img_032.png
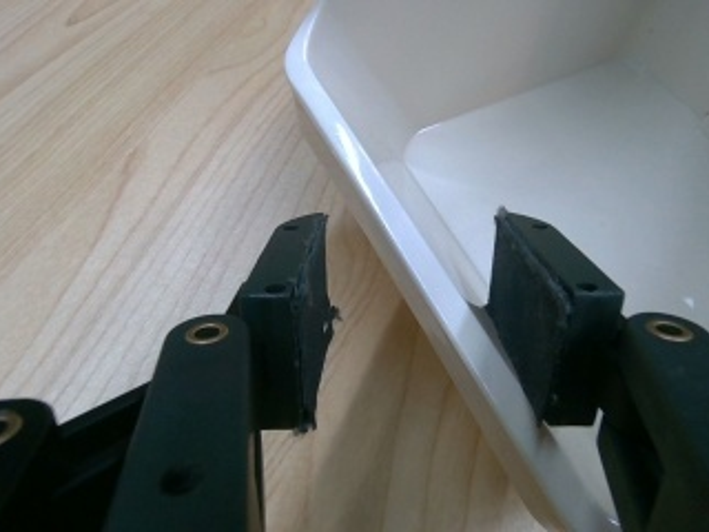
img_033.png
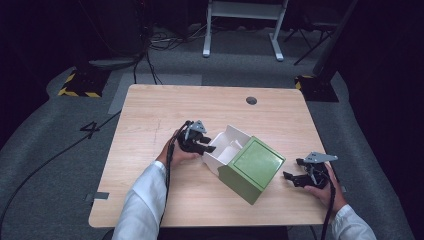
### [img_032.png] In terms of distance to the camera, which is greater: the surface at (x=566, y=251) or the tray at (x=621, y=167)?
the tray at (x=621, y=167)

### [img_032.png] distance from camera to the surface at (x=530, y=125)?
approximately 18.6 cm

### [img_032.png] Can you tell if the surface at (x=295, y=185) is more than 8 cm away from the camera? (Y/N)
Y

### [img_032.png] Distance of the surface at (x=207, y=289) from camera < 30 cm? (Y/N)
Y

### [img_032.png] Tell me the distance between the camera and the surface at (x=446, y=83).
approximately 17.2 cm

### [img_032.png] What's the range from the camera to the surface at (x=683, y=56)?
approximately 18.4 cm

